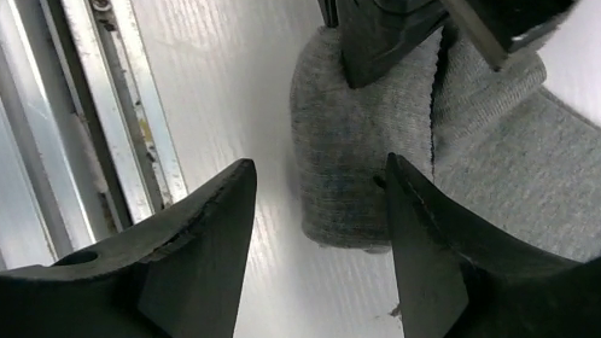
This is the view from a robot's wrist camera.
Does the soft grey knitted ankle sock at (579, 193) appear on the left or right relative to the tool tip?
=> right
